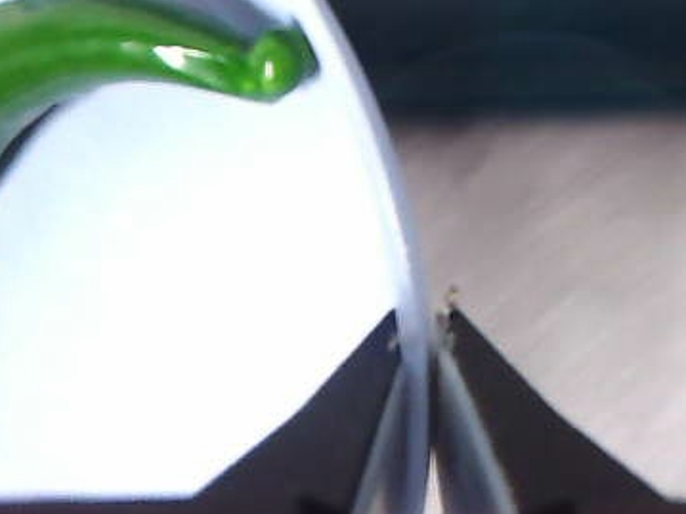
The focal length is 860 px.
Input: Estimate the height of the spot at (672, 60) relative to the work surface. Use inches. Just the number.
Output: 0.0
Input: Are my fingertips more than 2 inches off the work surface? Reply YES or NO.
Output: YES
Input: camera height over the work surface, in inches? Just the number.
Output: 8.9
